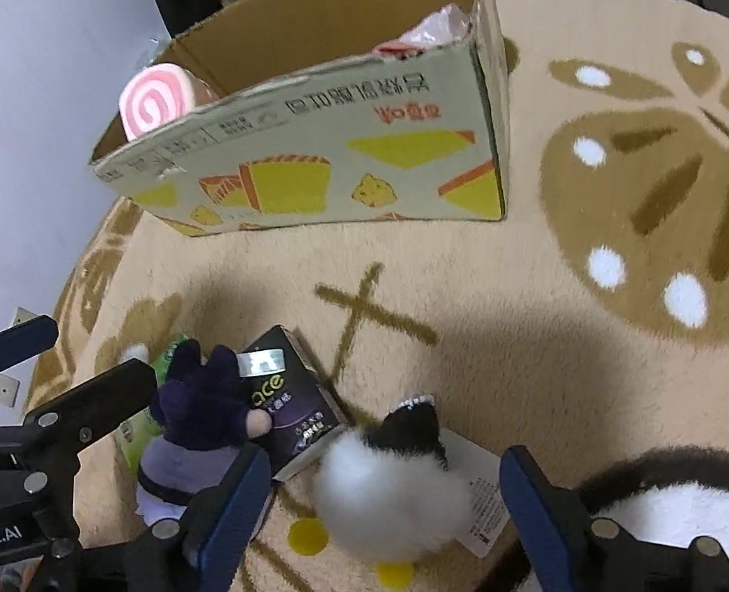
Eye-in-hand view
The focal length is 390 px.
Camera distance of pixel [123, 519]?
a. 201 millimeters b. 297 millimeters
a.
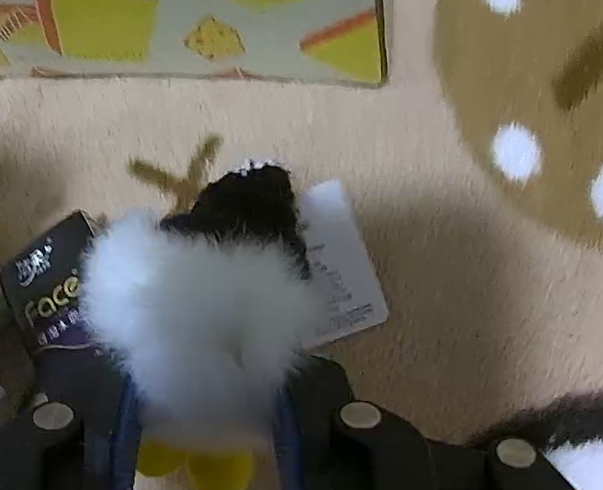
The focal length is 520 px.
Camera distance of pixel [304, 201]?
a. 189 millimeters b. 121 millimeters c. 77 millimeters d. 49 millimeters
a.
